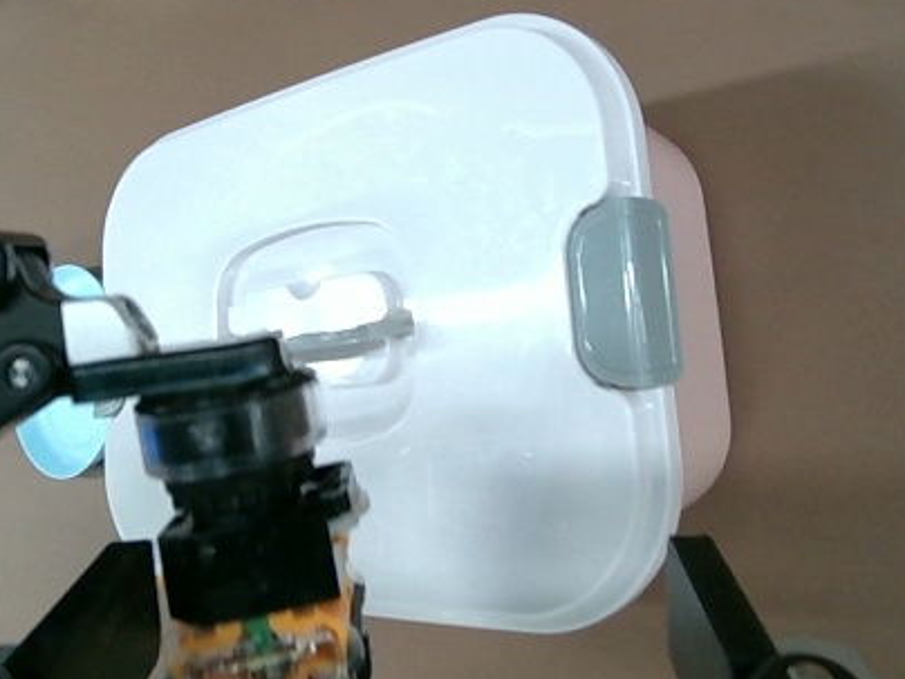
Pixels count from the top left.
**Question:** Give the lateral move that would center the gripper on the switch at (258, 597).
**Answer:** Maybe 1.1 in to the left.

